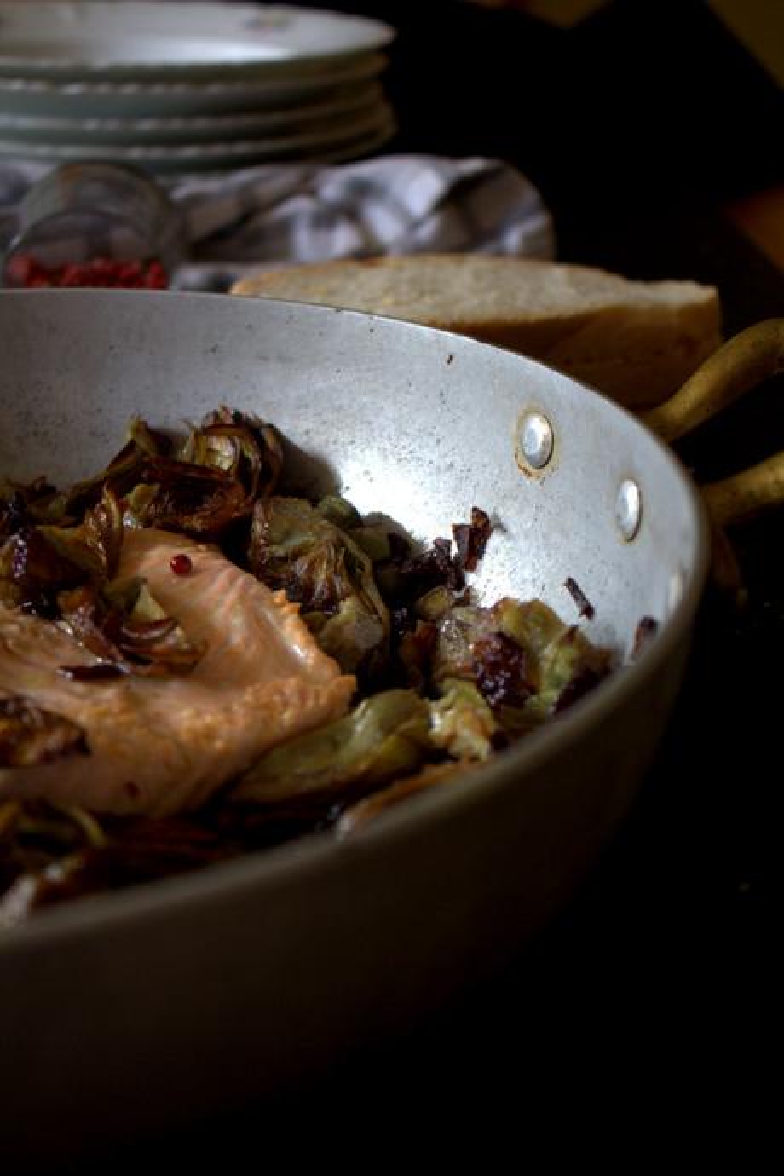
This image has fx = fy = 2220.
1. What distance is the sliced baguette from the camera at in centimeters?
approximately 80.8 centimetres
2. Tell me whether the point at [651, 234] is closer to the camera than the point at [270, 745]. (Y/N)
N
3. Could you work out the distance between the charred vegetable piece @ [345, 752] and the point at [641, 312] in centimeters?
approximately 33.3 centimetres
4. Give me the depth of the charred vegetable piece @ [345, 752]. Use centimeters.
approximately 52.1 centimetres
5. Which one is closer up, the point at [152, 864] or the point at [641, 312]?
the point at [152, 864]
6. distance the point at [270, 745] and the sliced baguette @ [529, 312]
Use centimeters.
approximately 32.7 centimetres
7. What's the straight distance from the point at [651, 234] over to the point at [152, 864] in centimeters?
approximately 57.5 centimetres
